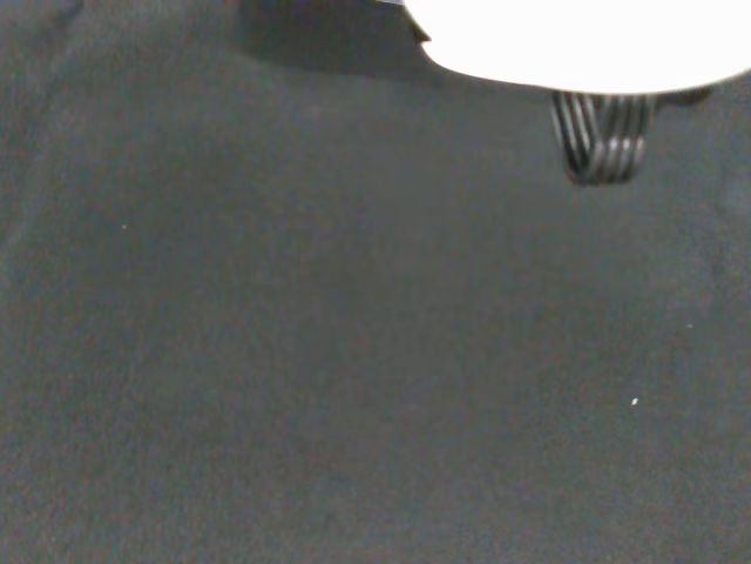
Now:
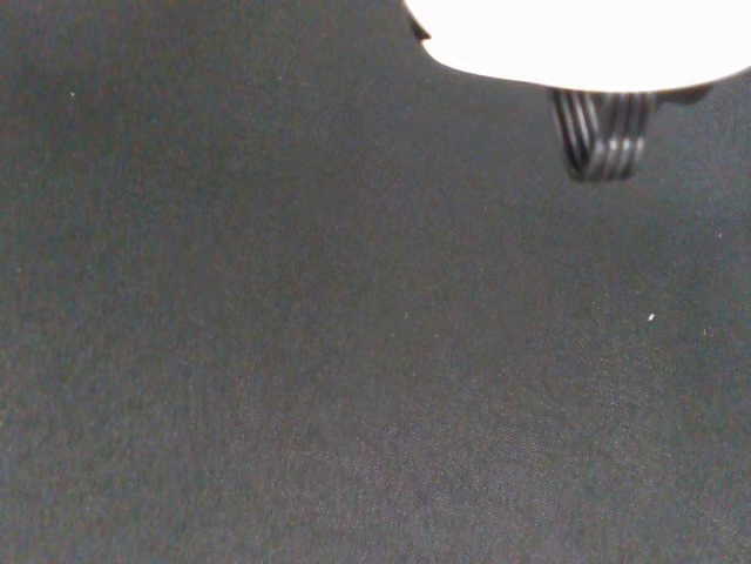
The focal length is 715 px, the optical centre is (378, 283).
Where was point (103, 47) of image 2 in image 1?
[152, 187]
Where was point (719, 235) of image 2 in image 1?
[690, 326]
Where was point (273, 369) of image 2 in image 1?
[293, 459]
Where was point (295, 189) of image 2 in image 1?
[312, 297]
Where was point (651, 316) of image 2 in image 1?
[636, 400]
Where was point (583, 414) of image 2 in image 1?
[581, 494]
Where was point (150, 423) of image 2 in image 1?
[181, 513]
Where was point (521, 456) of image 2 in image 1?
[525, 537]
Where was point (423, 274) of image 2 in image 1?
[426, 367]
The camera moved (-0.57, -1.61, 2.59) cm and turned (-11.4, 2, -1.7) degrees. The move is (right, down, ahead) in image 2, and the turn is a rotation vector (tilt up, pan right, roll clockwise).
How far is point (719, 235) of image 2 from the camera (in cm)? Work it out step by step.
Same point in image 1: (690, 326)
Lens distortion: small
Corrected for the turn = (690, 326) rotated by (11.4, -2, 1.7) degrees = (663, 192)
Parallax in x = 663 - 719 = -56 px
Pixels from centre = 663 - 378 = 285 px
Depth = (focal length * move right - pixels from centre * move ahead) / parallax = (715 * (-0.57) - 285 * 2.59) / (-56) = (-407.55 - 738.15) / (-56) = -1145.7 / (-56) = 20.5 cm
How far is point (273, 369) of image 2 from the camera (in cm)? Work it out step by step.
Same point in image 1: (293, 459)
Lens distortion: small
Corrected for the turn = (293, 459) rotated by (11.4, -2, 1.7) degrees = (267, 311)
Parallax in y = 311 - 369 = -58 px
Pixels from centre = 311 - 283 = 28 px
Depth = (focal length * move down - pixels from centre * move ahead) / parallax = (715 * (-1.61) - 28 * 2.59) / (-58) = (-1151.15 - 72.52) / (-58) = -1223.67 / (-58) = 21.1 cm
